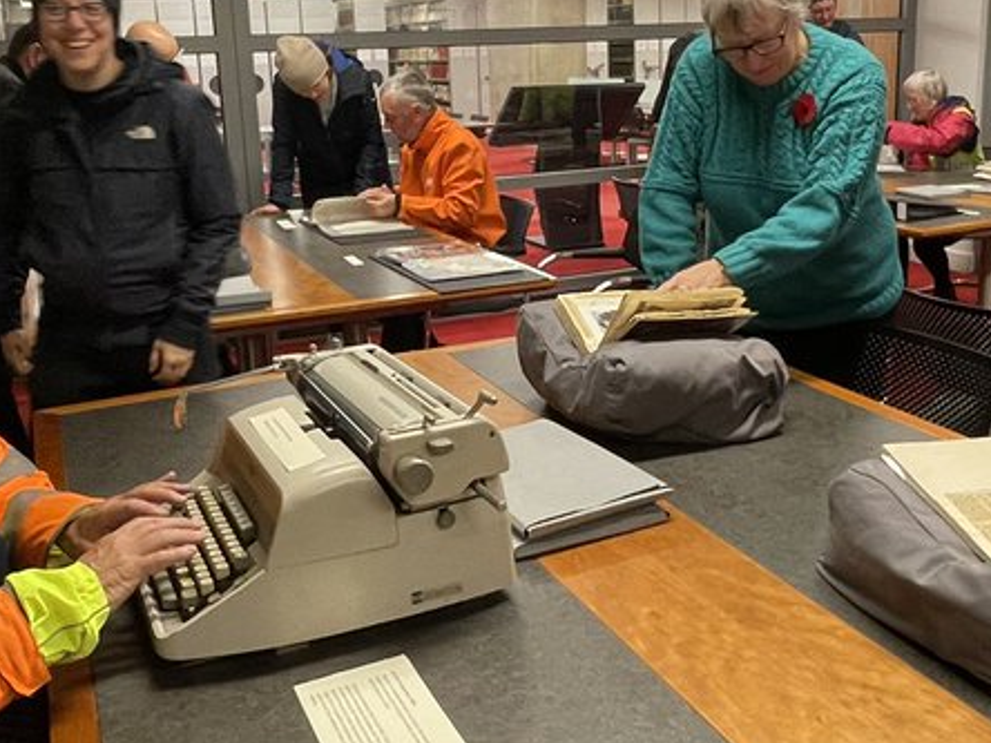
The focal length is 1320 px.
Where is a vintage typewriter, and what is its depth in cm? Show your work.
Location: (338, 514)
Edges: (148, 623), (489, 425)
Apparent size = √((489 - 148)² + (623 - 425)²) = 394 px
Real size ≈ 37.1 cm
Depth = focal length · real size / apparent size = 1320 · 37.1 / 394 = 124.3 cm
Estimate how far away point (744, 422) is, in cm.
171.3
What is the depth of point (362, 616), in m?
1.241
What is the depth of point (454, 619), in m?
1.293
